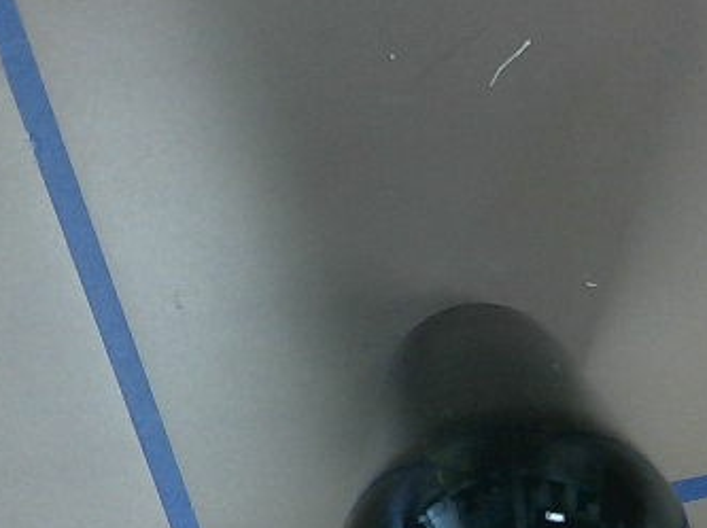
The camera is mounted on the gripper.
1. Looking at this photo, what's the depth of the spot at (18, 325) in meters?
0.344 meters
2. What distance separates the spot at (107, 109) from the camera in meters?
0.322 meters
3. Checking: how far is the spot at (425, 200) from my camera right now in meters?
0.326 meters
